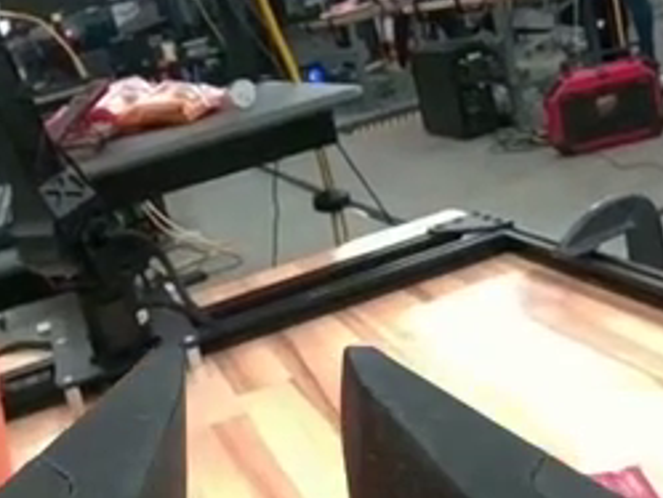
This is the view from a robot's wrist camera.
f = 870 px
distance from camera to point column 153, row 264?
Answer: around 0.810 meters
For this image, determine the depth of point column 312, row 121.
Answer: around 1.092 meters
How far away from the viewer does point column 520, row 201 sit?
Answer: around 3.577 meters
Distance of point column 310, row 107 from the lens?
Answer: around 1.086 meters
Between point column 75, row 206 and point column 501, row 91, which is at greater depth?
Answer: point column 501, row 91
